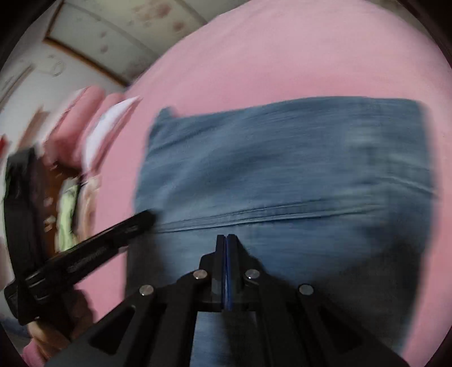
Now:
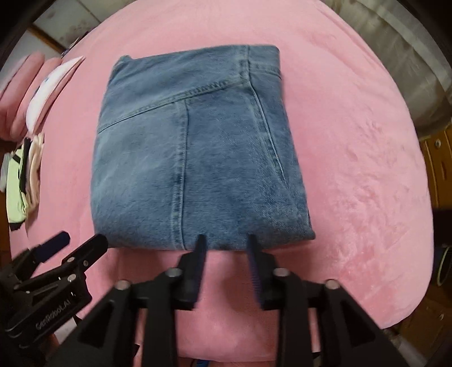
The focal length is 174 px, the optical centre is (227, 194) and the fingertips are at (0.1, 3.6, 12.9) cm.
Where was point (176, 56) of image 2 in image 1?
[234, 118]
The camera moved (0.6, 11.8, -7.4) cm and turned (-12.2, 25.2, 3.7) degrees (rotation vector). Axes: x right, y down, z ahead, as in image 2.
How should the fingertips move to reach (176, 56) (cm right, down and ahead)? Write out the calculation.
Match in image 1: (234, 118)
Lens distortion: too large to triangulate
Estimated depth ≈ 18.3 cm
Right of the camera ≈ -7.3 cm
Down from the camera ≈ -19.8 cm
From the fingertips = (right, down, depth) − fingertips = (-7.3, -19.8, 18.3) − (0.1, 3.6, 12.9) = (-7.4, -23.4, 5.4) cm
Between the fingers? no
